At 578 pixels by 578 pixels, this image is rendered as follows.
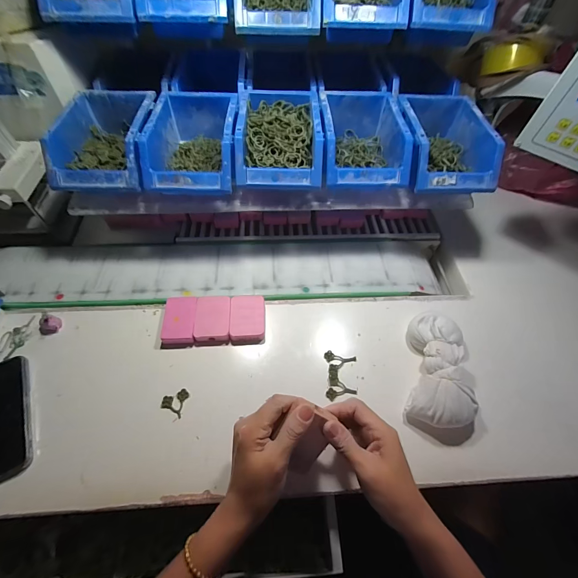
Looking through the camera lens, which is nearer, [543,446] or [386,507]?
[386,507]

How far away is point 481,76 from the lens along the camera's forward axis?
1.970 feet

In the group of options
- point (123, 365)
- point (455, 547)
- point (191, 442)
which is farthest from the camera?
point (123, 365)

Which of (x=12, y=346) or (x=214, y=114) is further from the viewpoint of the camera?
(x=214, y=114)

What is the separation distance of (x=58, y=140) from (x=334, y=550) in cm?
64.0

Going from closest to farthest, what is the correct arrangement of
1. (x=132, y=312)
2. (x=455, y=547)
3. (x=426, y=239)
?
1. (x=455, y=547)
2. (x=132, y=312)
3. (x=426, y=239)

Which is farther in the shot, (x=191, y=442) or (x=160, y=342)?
(x=160, y=342)

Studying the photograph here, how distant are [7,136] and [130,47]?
0.910 ft

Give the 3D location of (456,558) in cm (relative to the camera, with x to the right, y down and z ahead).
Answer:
(15.1, 24.2, 27.4)

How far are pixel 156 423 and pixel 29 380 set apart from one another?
0.615 ft

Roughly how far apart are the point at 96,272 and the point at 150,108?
0.879 feet

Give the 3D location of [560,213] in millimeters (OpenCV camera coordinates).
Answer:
(552, -153, 618)

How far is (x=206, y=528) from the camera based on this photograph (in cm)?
28.9

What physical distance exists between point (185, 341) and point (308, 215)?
1.057ft

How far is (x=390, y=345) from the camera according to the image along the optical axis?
1.490 ft

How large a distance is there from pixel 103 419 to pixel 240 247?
1.056 ft

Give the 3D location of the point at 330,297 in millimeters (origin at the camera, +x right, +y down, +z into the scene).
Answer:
(67, 13, 493)

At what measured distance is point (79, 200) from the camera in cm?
45.5

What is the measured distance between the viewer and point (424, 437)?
380 mm

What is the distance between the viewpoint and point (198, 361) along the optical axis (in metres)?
0.43

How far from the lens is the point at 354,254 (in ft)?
1.75

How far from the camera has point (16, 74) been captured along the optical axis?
449 millimetres

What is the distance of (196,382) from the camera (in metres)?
0.41
